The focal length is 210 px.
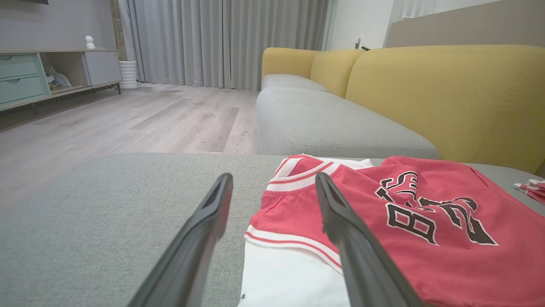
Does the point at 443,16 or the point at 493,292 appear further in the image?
the point at 443,16

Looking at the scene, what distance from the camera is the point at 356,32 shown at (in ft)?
7.149

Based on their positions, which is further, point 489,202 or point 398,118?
point 398,118

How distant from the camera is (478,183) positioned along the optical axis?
34.2cm

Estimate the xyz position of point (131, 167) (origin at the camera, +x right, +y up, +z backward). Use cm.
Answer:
(-24.8, -0.7, -35.7)

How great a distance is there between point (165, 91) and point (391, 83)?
110.79 inches

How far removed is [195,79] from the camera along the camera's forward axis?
3428mm

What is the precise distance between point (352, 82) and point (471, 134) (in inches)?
39.48

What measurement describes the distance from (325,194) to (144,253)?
0.642 feet

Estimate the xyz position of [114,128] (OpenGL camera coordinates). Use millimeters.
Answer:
(-1153, 257, -1477)

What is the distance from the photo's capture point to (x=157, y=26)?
9.981 feet

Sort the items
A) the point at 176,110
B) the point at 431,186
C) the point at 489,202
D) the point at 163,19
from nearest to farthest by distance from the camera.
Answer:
the point at 489,202, the point at 431,186, the point at 176,110, the point at 163,19

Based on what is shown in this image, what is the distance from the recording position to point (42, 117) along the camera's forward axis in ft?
5.152

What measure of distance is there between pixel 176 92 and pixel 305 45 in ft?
7.032

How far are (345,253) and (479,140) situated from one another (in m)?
0.838

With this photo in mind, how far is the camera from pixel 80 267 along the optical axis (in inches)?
7.09

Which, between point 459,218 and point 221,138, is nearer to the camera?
point 459,218

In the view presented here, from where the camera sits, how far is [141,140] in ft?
4.382

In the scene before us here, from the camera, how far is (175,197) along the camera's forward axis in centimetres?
27.9

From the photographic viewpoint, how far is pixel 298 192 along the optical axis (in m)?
0.254

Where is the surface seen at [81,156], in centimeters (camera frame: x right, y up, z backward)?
(-104.0, 3.9, -108.7)

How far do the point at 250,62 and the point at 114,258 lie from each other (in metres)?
3.654

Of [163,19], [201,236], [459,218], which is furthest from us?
[163,19]
